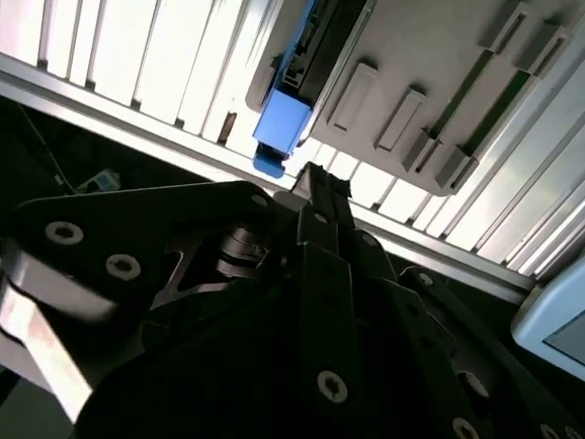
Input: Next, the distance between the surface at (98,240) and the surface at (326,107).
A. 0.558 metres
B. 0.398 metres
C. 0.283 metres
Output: C.
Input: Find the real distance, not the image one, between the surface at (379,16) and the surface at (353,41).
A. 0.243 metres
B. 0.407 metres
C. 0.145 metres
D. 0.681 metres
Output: C.
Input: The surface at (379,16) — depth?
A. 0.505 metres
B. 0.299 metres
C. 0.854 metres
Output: B.
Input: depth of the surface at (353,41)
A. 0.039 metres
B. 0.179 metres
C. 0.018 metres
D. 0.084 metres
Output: B.
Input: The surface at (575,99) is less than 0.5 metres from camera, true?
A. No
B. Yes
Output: B.
